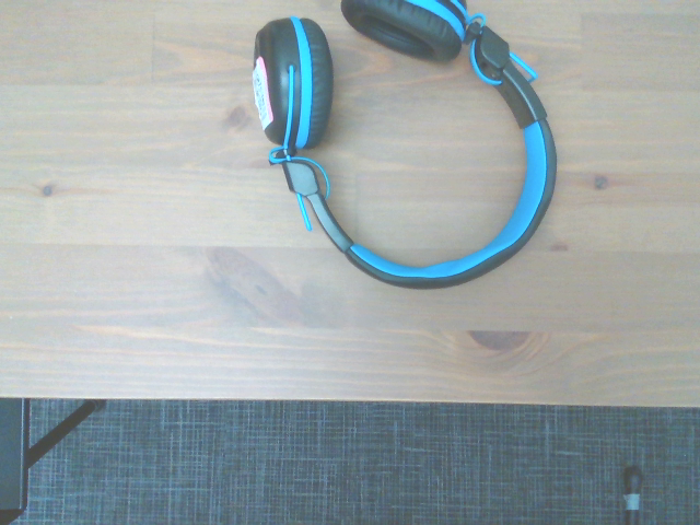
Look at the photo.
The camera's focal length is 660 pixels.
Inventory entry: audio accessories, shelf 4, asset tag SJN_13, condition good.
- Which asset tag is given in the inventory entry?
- The asset tag is SJN_13.
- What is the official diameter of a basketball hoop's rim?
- 18 inches (about 46 cm)
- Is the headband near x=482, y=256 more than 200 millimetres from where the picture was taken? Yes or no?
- Yes
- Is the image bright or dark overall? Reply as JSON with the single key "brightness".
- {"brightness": "bright"}
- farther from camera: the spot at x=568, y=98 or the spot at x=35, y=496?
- The spot at x=35, y=496
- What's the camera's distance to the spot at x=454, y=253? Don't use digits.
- Three hundred eighty-seven millimetres
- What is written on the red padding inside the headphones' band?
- The padding inside the band is blue, not red, and no writing can be seen on it.
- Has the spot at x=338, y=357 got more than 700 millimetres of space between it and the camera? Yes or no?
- No
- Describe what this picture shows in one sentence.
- A pair of black and blue headphones lies on a light wooden tabletop, with a dark grey woven-looking floor visible below the table's edge.
